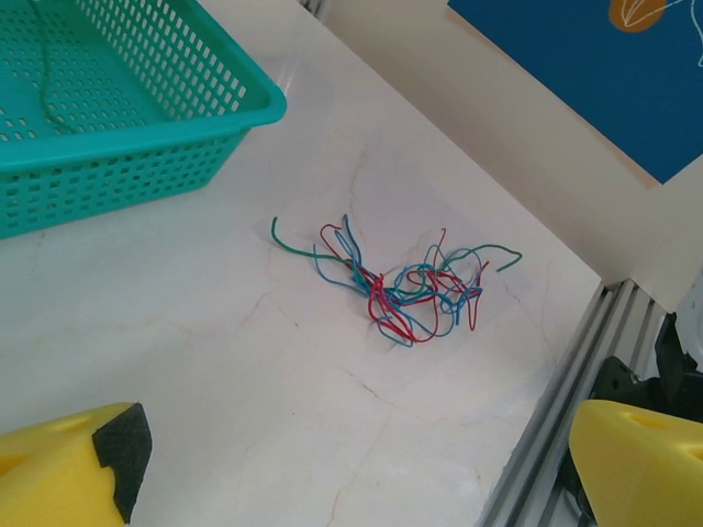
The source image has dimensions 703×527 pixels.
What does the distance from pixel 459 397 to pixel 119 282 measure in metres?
0.28

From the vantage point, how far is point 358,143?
54.9cm

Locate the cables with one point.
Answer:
(409, 288)

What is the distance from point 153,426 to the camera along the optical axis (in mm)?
254

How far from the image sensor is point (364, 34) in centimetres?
77.7

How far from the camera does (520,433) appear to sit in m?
0.37

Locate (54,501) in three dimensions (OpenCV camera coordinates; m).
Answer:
(-0.047, 0.038, 0.068)

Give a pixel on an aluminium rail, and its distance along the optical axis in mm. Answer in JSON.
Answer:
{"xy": [571, 373], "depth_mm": 455}

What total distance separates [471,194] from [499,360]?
0.851 ft

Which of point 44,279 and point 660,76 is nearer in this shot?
point 44,279

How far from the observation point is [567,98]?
2.017 feet

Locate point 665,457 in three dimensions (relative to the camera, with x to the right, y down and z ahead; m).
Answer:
(0.049, 0.030, 0.067)

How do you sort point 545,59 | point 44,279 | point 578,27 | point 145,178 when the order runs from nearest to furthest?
point 44,279 < point 145,178 < point 578,27 < point 545,59

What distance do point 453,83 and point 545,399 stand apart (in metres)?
0.52

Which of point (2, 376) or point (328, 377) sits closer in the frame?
point (2, 376)

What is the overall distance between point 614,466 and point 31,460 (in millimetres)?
102

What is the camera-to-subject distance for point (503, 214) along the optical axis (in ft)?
1.97

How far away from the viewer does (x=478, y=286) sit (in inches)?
18.63

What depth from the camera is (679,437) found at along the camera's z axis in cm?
7.2
